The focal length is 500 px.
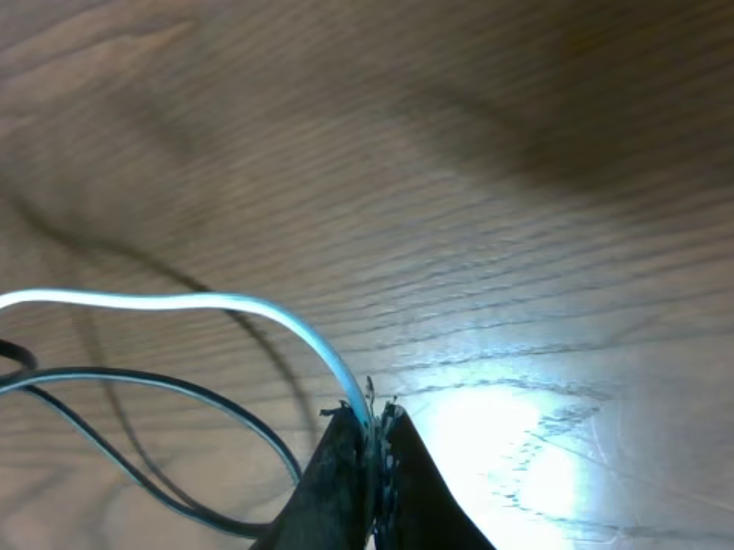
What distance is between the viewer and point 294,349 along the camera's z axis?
0.210 meters

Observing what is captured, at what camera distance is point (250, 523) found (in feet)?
0.774

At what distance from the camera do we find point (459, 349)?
184 mm

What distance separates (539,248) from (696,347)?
57 mm

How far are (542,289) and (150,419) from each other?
19.7 centimetres

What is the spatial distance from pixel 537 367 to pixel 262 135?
0.448 ft

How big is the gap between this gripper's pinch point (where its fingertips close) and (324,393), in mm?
115

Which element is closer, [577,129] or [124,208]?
[577,129]

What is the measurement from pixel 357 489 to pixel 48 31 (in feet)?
0.849

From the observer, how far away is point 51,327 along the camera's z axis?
26.1 centimetres

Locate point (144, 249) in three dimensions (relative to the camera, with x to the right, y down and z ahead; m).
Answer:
(-0.103, -0.012, 0.229)

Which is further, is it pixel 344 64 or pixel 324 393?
pixel 324 393

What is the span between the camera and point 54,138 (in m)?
0.237

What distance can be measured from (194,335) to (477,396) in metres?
0.129

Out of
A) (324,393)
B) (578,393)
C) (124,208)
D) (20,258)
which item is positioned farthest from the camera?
(20,258)

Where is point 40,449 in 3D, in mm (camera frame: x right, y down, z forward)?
(-189, 102, 284)

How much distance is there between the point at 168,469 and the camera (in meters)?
0.249

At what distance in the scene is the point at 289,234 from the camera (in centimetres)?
20.0

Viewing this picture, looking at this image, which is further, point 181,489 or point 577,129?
point 181,489

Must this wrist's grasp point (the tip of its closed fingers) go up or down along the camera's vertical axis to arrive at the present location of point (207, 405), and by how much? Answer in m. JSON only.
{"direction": "down", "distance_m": 0.027}

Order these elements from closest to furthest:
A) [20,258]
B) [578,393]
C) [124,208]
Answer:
[578,393], [124,208], [20,258]

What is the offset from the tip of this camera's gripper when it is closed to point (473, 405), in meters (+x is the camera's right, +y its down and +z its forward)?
(0.041, 0.015, 0.091)

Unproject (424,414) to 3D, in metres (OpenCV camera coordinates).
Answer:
(0.022, 0.055, 0.194)

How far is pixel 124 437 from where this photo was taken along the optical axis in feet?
0.839

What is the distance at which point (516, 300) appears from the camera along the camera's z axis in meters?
0.174

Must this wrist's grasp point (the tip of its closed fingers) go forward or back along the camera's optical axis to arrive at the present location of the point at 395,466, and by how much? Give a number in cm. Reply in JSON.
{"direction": "back", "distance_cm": 2.5}

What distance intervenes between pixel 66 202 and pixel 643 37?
0.251 meters
